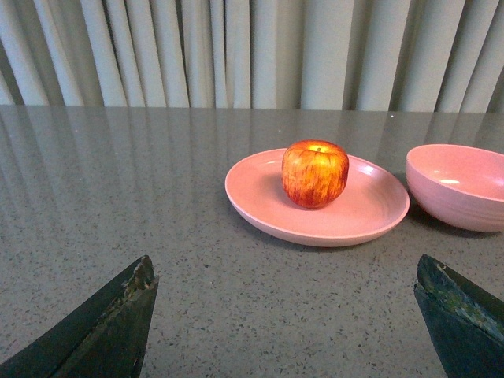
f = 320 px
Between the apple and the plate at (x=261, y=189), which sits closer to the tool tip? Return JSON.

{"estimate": "apple"}

